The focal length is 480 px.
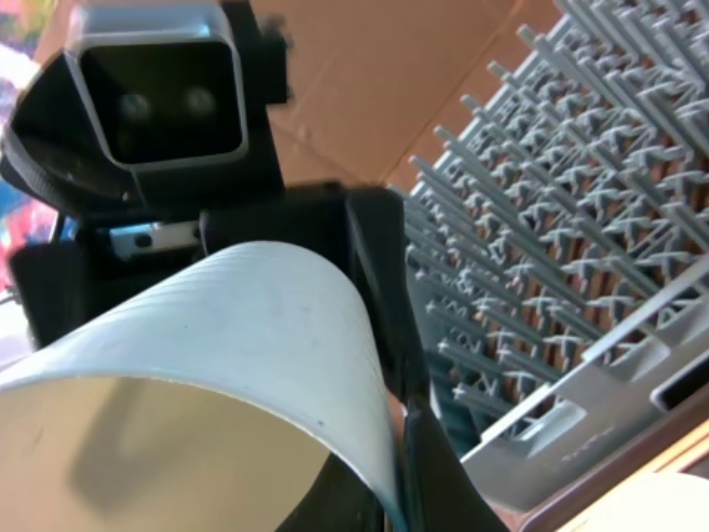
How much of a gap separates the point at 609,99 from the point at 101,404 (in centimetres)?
55.6

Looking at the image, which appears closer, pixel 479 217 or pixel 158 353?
pixel 158 353

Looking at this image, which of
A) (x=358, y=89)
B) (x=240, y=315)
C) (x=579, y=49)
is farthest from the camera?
(x=358, y=89)

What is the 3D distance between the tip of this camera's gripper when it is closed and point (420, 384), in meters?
0.033

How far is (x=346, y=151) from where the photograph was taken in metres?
0.876

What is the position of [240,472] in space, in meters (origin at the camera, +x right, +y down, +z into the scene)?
(-0.029, 0.053, 0.125)

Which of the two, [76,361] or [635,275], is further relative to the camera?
[635,275]

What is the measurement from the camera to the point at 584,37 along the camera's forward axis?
1.897ft

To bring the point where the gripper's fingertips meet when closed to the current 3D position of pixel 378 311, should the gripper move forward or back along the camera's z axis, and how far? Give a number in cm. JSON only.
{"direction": "forward", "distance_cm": 4.2}

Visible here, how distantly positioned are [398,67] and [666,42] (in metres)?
0.443

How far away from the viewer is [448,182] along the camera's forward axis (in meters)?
0.674

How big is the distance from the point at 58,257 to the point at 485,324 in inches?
17.31

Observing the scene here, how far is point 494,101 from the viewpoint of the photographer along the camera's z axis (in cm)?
67.4

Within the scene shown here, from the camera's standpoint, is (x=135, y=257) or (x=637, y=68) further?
(x=637, y=68)

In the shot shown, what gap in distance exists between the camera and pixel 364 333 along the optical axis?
0.114m

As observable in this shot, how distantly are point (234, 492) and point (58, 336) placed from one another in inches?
2.38

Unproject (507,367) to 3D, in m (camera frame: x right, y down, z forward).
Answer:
(0.151, 0.100, 0.465)

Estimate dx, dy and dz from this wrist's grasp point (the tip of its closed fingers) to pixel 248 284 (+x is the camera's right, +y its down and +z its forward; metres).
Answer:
(-0.026, -0.031, 0.002)

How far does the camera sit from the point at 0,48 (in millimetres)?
777

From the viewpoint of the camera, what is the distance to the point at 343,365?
0.085 m

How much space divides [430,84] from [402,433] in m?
0.810

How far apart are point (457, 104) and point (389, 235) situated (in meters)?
0.706

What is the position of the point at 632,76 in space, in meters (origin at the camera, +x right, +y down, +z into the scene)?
(0.290, -0.198, 0.478)

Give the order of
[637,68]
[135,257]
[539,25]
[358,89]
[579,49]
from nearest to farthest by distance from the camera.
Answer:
[135,257] < [637,68] < [579,49] < [539,25] < [358,89]

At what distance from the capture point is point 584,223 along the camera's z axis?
0.424 meters

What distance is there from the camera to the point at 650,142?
43.4 centimetres

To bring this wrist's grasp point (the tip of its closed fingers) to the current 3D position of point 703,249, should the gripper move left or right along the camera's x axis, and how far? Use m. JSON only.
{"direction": "right", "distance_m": 0.266}
